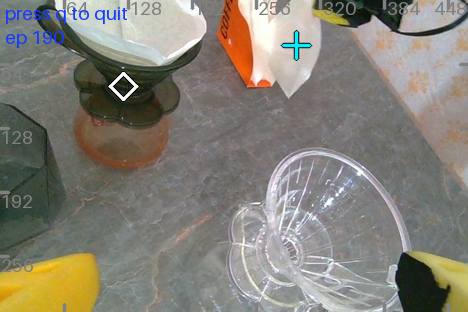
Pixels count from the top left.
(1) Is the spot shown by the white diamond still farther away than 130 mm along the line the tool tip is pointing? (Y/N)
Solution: Y.
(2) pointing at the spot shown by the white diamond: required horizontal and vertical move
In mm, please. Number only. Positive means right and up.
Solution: -105, +14
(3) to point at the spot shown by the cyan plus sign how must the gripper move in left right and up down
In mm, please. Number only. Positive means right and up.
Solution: +70, +28
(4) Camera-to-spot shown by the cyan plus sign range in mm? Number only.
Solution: 427
